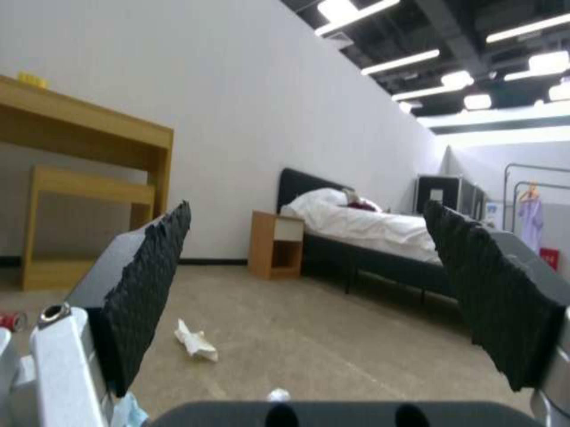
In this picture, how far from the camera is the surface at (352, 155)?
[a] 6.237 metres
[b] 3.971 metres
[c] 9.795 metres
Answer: b
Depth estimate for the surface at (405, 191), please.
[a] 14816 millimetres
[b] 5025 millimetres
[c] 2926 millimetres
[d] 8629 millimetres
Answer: b
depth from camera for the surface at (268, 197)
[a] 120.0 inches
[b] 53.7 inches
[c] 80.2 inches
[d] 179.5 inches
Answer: a
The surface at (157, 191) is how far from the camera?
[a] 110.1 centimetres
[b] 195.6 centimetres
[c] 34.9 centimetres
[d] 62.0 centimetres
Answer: b
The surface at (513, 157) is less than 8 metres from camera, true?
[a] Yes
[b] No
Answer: a
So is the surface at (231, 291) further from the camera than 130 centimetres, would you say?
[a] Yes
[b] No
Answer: a
